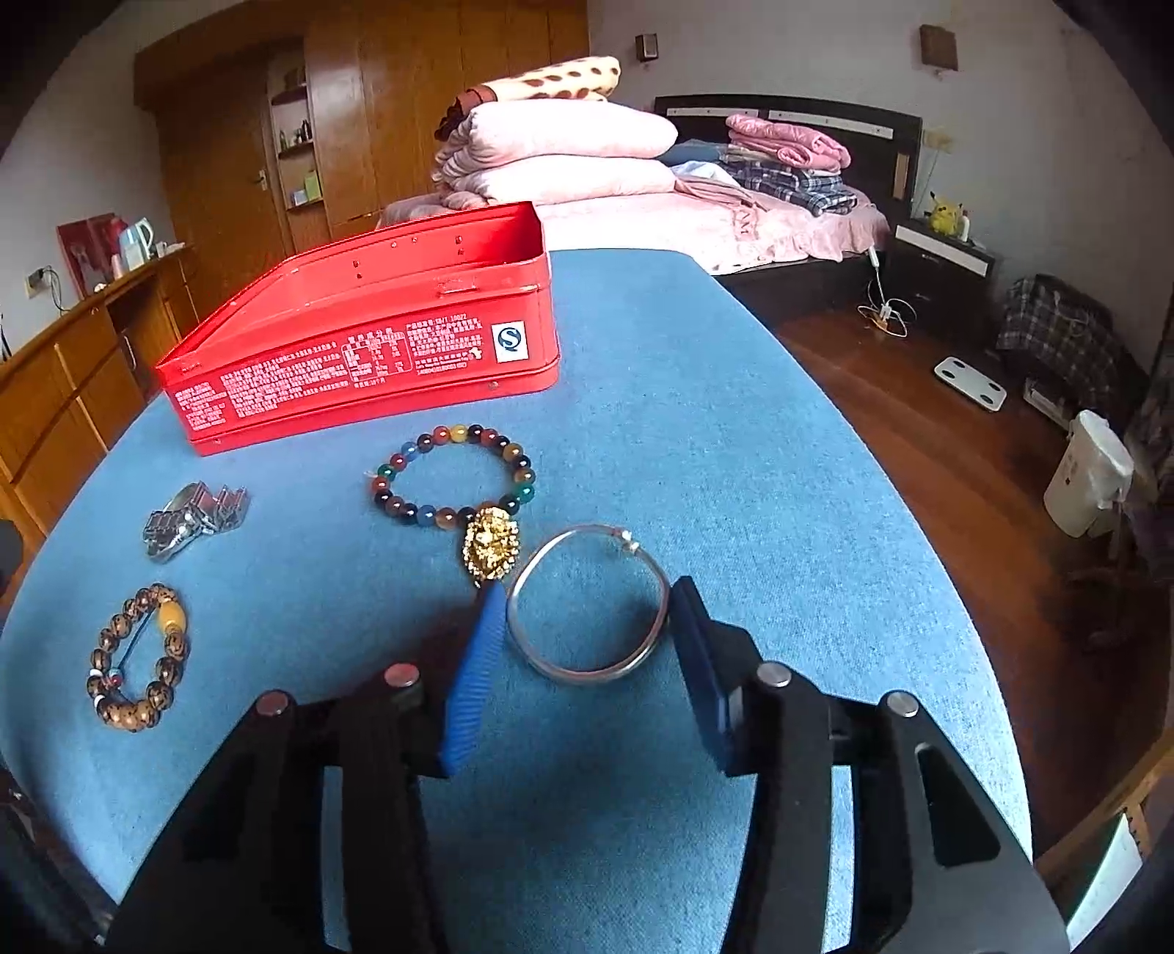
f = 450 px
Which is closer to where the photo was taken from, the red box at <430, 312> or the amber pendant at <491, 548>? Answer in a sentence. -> Between the amber pendant at <491, 548> and the red box at <430, 312>, the nearer to the camera turns out to be the amber pendant.
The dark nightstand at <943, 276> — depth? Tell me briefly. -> The depth of the dark nightstand at <943, 276> is 128.1 centimeters.
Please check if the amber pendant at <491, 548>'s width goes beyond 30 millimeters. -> no
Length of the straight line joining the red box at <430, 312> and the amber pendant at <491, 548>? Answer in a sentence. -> The distance of the red box at <430, 312> from the amber pendant at <491, 548> is about 11.3 centimeters.
